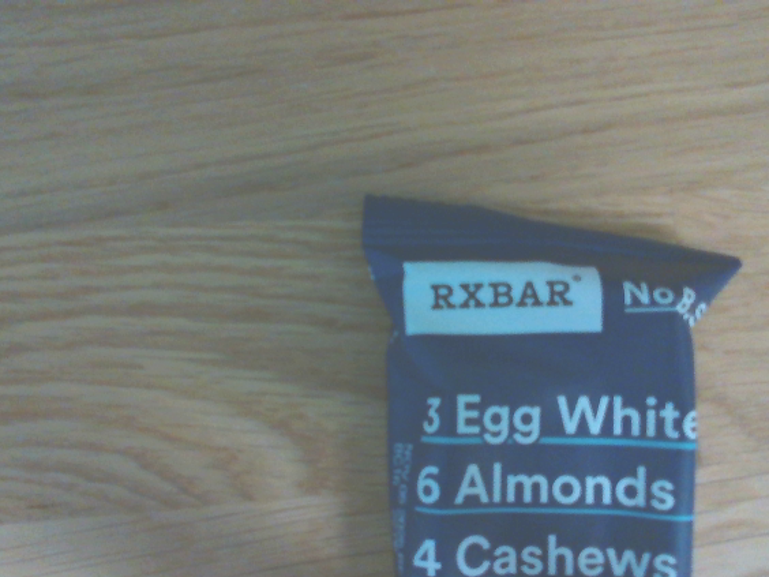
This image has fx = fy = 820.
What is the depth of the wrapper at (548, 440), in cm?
13.5
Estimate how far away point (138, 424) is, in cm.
14.9
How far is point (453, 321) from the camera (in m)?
0.140
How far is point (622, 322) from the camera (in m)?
0.141
